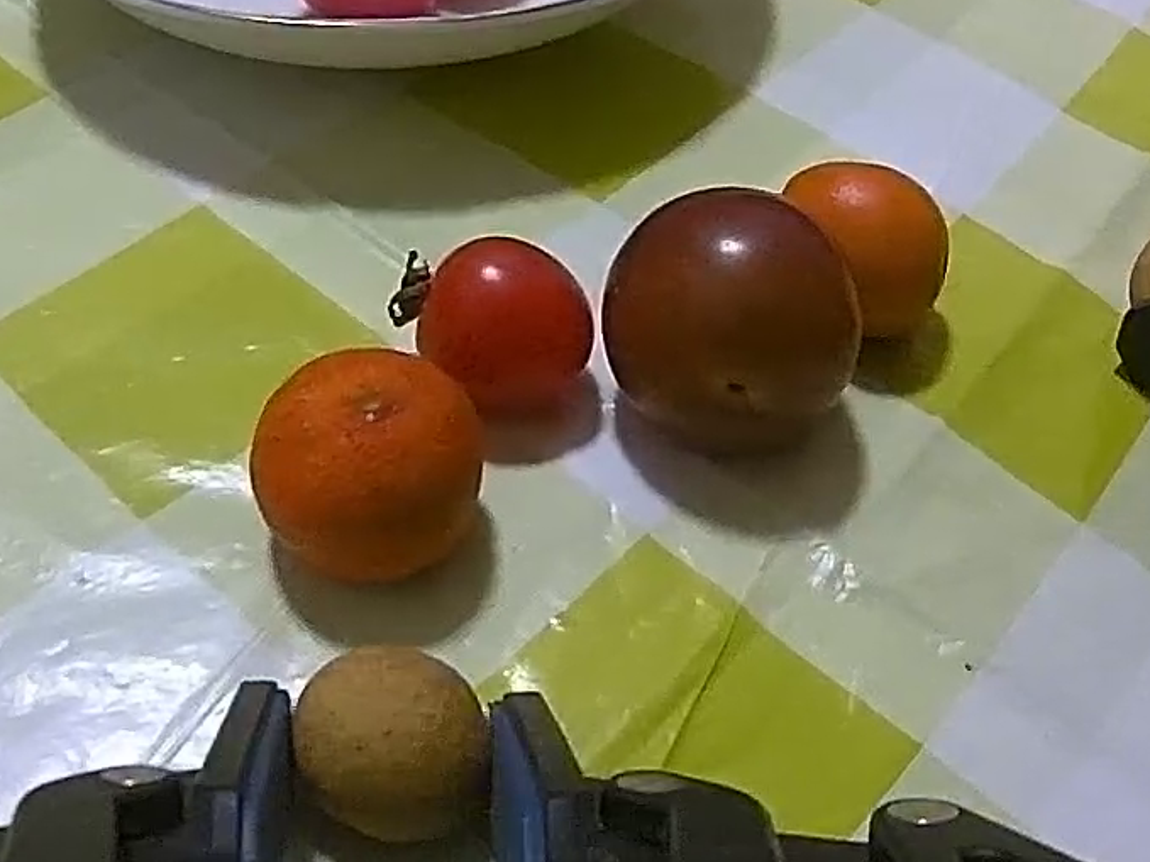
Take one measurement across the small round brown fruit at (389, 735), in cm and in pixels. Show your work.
Actual size ≈ 2.5 cm
Edges: (389, 646), (389, 845)
Apparent size = 845 − 646 = 199 px
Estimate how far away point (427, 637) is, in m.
0.185
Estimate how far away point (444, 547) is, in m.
0.184
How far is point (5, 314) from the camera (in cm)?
23.0
